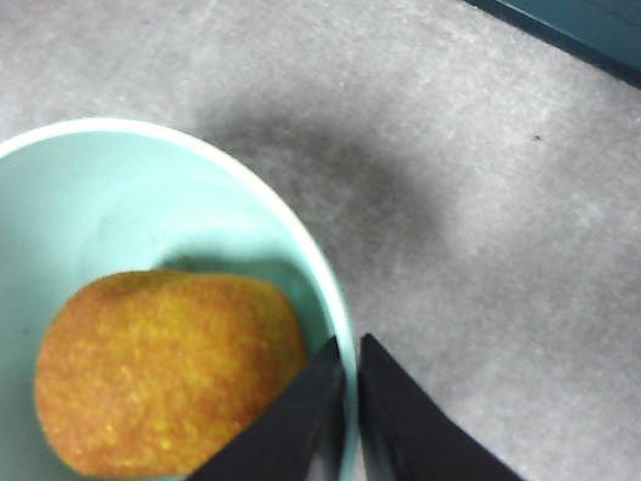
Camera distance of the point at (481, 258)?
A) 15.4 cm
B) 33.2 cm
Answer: A)
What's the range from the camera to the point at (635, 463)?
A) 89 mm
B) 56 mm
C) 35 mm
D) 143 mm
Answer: D)
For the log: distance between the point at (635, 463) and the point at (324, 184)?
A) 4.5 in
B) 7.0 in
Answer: A)
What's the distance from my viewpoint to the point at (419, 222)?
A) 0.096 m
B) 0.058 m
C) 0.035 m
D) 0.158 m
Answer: D)
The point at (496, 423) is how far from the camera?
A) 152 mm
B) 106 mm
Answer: A)
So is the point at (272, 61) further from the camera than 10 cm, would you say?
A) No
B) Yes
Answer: B)
